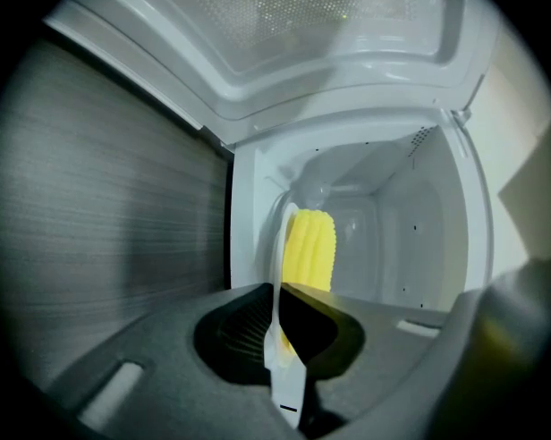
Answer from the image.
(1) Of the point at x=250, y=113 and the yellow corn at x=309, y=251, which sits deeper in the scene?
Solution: The yellow corn at x=309, y=251
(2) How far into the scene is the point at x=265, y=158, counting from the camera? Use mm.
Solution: 138 mm
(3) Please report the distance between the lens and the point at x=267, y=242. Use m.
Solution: 0.131 m
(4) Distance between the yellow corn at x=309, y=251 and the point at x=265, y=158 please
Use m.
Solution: 0.106 m
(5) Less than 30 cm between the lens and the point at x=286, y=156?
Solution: Yes
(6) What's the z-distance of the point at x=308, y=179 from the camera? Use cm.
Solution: 24.5 cm
